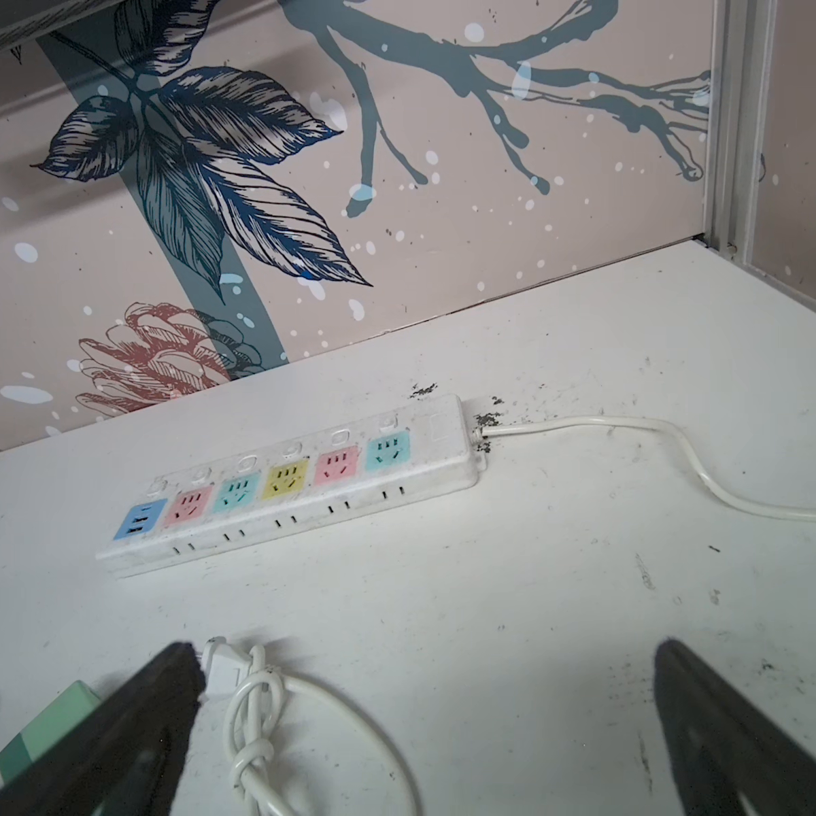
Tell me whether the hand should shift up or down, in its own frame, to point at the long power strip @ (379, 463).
Down.
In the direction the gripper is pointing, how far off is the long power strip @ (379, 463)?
22.2 cm.
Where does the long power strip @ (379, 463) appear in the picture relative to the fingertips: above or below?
Above.
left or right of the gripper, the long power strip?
Left.
